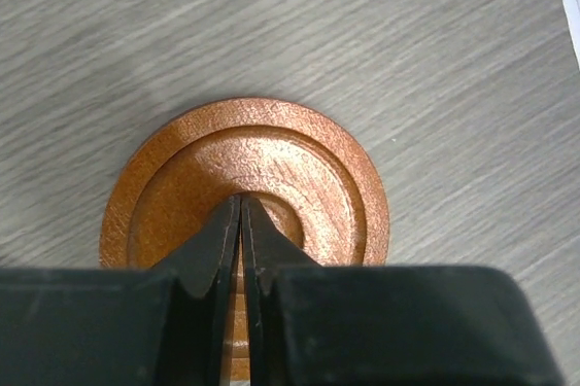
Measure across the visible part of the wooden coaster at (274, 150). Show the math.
Real size ≈ 9.8 cm
Opposite edges: (116, 183), (379, 180)
Size in the image = √((379 − 116)² + (183 − 180)²) = 263 px
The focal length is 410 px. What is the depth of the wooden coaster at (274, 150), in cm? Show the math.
Depth = focal length × real size / size in the image = 410 × 9.8 / 263 = 15.3 cm
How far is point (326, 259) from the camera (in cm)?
16.0
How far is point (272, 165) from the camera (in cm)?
14.5
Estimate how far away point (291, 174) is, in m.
0.148
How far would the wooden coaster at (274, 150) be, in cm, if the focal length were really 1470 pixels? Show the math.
Depth = focal length × real size / size in the image = 1470 × 9.8 / 263 = 54.8 cm
